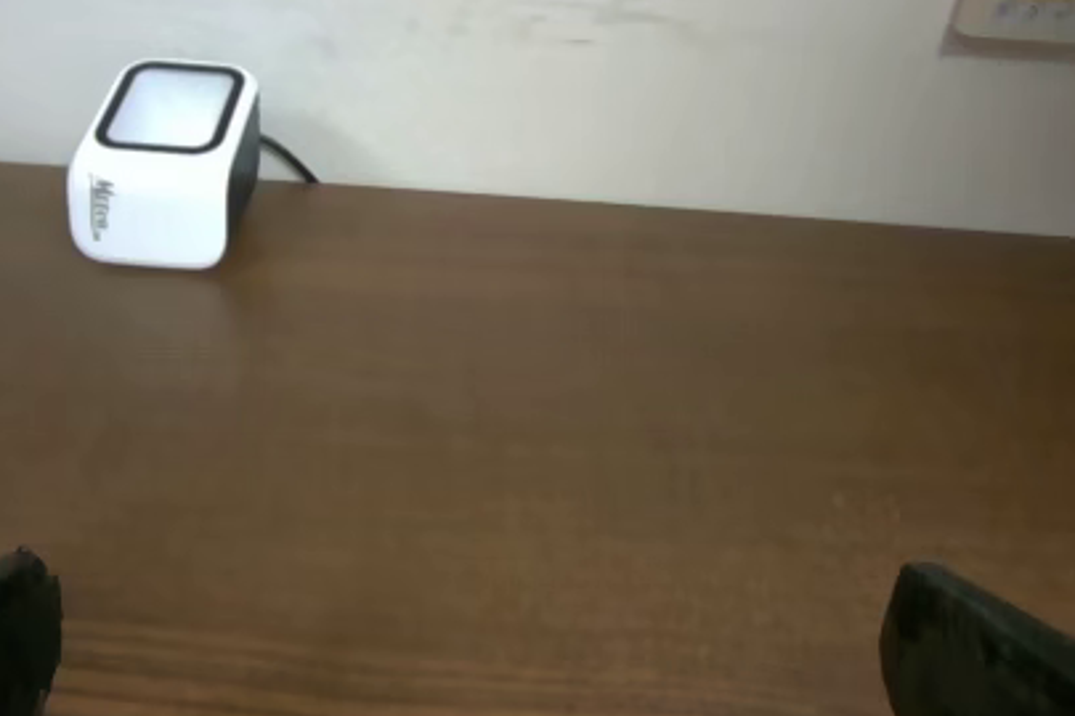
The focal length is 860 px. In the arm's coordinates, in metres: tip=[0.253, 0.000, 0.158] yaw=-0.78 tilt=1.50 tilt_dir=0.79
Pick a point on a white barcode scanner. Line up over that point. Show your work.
White barcode scanner: pixel (171, 147)
Where the gripper would land: below the picture
Error right in the picture ≈ -0.167 m
Error up in the picture ≈ 0.400 m
Picture right, in the arm's axes = (cos(yaw), sin(yaw)) = (cos(-0.78), sin(-0.78)) = (0.711, -0.703)
Picture up, in the arm's axes = (-sin(yaw), cos(yaw)) = (0.703, 0.711)
Move = error right × picture right + error up × picture up = -0.167 × (0.711, -0.703) + 0.400 × (0.703, 0.711) = (0.162, 0.402) m
Goal = tip + move = (0.253, 0.000) + (0.162, 0.402) = (0.415, 0.402) m
Distance to move = √(0.162² + 0.402²) = 0.433 m
Lined up to begin with (within 0.02 m)? 0.433 ≥ 0.02, so no
